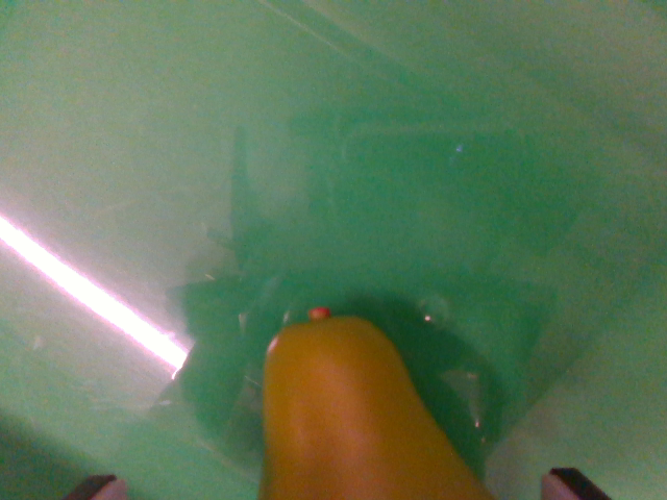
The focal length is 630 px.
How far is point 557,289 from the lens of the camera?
160 millimetres

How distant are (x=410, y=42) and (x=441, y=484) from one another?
0.325 feet

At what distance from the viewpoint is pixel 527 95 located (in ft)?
0.498

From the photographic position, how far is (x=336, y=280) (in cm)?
16.1

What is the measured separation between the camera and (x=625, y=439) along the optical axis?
165 mm

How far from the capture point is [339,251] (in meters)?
0.160

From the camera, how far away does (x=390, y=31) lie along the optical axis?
150 millimetres

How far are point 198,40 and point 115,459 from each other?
0.110 m

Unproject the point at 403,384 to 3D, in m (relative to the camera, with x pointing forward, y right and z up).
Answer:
(0.145, 0.015, -0.029)

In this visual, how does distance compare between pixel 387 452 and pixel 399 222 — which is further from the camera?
pixel 399 222

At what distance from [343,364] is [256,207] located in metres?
0.045

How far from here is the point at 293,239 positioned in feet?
0.523

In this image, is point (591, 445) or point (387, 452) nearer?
point (387, 452)

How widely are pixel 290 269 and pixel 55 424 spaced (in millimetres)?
75

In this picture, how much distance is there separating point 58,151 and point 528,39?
0.116 metres

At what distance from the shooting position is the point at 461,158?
15.5 cm

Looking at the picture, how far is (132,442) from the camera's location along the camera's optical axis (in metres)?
0.170

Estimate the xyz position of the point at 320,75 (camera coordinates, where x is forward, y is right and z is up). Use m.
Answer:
(0.152, -0.004, 0.043)

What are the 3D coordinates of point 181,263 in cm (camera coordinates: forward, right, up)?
(16.1, -3.9, -0.2)

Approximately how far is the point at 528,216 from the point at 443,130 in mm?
30
